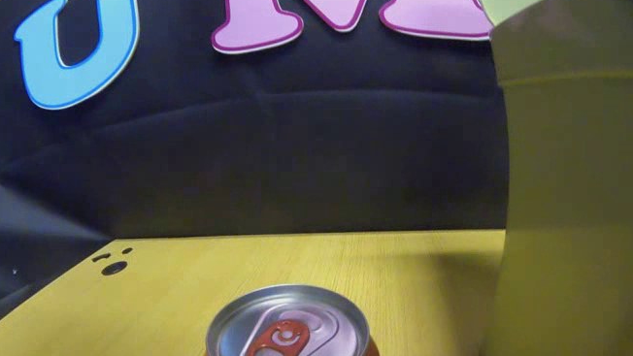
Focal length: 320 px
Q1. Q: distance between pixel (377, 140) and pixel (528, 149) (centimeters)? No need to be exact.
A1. Approximately 27 cm

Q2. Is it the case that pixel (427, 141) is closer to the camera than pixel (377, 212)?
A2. Yes

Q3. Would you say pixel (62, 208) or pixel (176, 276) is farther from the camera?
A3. Pixel (62, 208)

